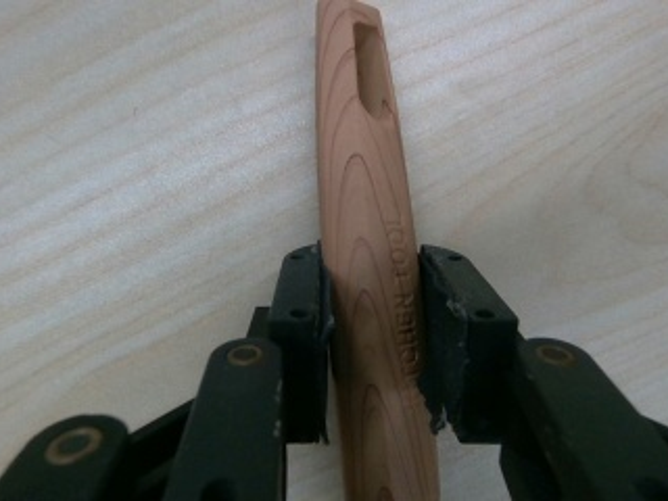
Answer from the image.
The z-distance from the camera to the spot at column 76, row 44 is 113 mm.
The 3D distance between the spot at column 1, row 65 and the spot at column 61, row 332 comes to 68 mm.
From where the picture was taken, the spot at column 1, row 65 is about 112 mm away.
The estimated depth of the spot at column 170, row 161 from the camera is 114 mm.
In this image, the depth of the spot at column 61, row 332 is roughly 113 mm.
